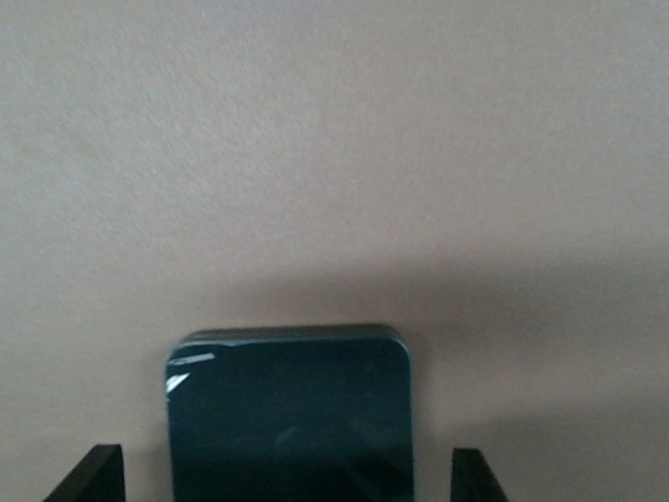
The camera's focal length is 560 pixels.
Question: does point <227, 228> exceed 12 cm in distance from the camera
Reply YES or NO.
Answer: YES

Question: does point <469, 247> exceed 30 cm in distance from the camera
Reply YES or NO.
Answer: NO

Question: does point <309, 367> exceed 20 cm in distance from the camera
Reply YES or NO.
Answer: NO

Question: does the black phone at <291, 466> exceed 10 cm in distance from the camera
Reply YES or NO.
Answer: YES

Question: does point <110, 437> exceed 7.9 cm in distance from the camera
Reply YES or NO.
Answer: YES

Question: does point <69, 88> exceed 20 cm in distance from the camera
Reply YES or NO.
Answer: NO

